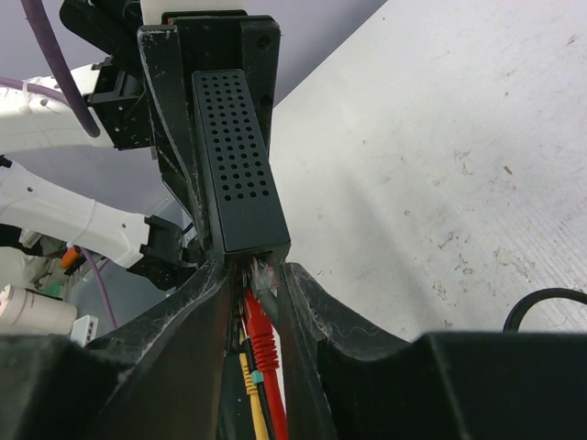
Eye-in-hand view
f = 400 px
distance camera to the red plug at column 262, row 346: 16 cm
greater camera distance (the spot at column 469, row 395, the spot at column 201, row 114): the spot at column 201, row 114
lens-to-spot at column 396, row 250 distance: 46 cm
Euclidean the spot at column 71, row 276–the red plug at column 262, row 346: 108 cm
